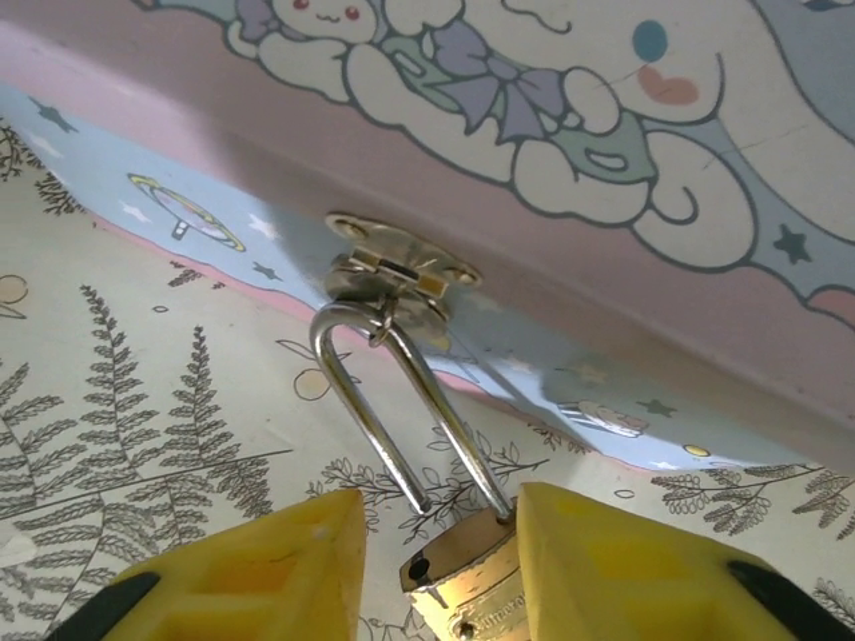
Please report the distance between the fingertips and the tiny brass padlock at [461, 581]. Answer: 14 mm
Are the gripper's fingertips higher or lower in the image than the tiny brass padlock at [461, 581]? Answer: higher
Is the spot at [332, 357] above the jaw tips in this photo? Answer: yes
